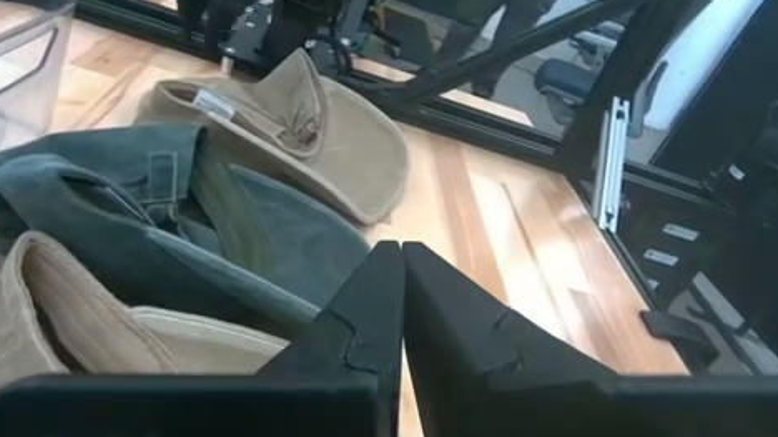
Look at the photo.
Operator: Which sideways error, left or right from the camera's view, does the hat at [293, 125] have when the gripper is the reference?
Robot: Left.
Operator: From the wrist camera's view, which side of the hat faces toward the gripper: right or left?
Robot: Right.
